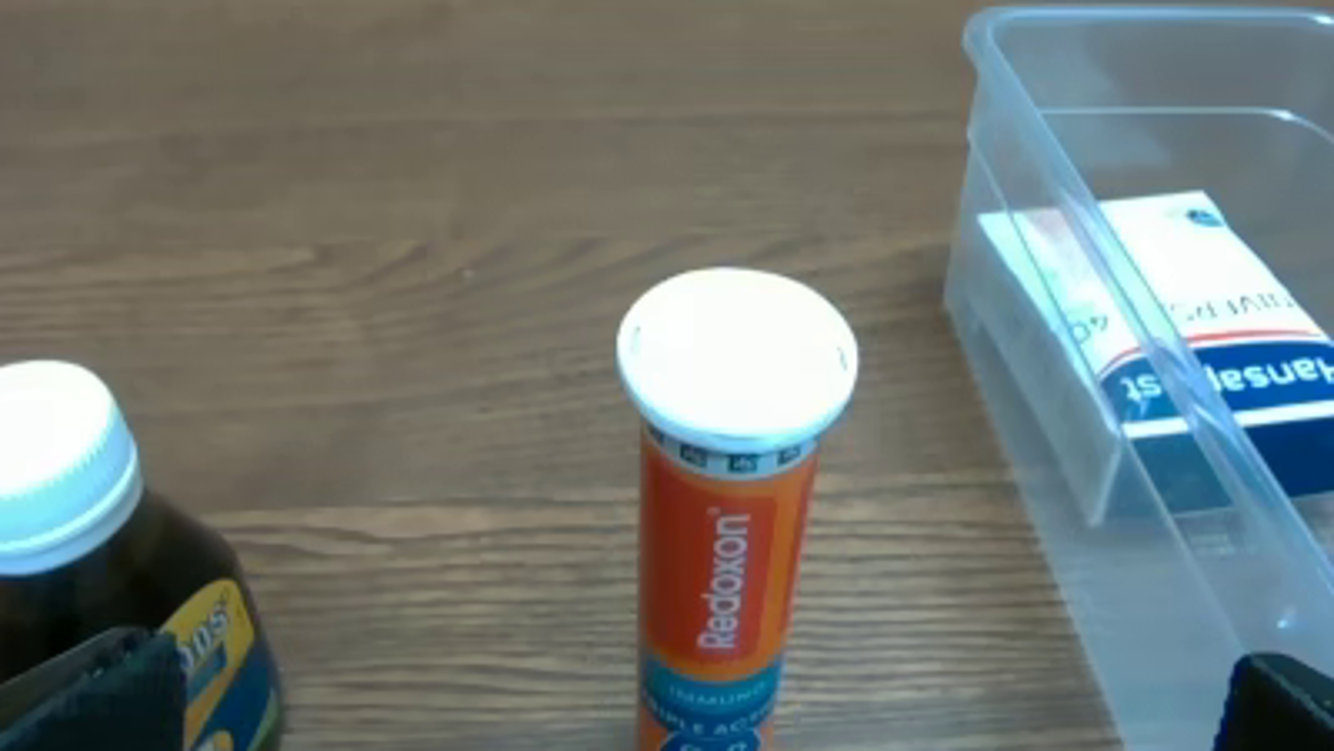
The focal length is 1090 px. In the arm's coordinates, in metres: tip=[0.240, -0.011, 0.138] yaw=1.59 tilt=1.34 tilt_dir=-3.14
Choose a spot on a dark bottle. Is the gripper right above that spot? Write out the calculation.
Dark bottle: at (78, 579)
Where the gripper would land: below the picture
Gap right in the picture ≈ -0.098 m
Gap up in the picture ≈ 0.056 m
Picture right, in the arm's axes = (cos(yaw), sin(yaw)) = (cos(1.59), sin(1.59)) = (-0.019, 1.000)
Picture up, in the arm's axes = (-sin(yaw), cos(yaw)) = (-1.000, -0.019)
Move = gap right × picture right + gap up × picture up = -0.098 × (-0.019, 1.000) + 0.056 × (-1.000, -0.019) = (-0.054, -0.099) m
Goal = tip + move = (0.240, -0.011) + (-0.054, -0.099) = (0.186, -0.110) m
Length of the move = √((-0.054)² + (-0.099)²) = 0.113 m
Lined up (within 0.02 m)? 0.113 ≥ 0.02, so no
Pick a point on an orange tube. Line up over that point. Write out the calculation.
Orange tube: at (728, 555)
Where the gripper would land: below the picture
Gap right in the picture ≈ 0.007 m
Gap up in the picture ≈ 0.045 m
Picture right, in the arm's axes = (cos(yaw), sin(yaw)) = (cos(1.59), sin(1.59)) = (-0.019, 1.000)
Picture up, in the arm's axes = (-sin(yaw), cos(yaw)) = (-1.000, -0.019)
Move = gap right × picture right + gap up × picture up = 0.007 × (-0.019, 1.000) + 0.045 × (-1.000, -0.019) = (-0.045, 0.006) m
Goal = tip + move = (0.240, -0.011) + (-0.045, 0.006) = (0.195, -0.005) m
Length of the move = √((-0.045)² + 0.006²) = 0.045 m
Lined up already (within 0.02 m)? 0.045 ≥ 0.02, so no
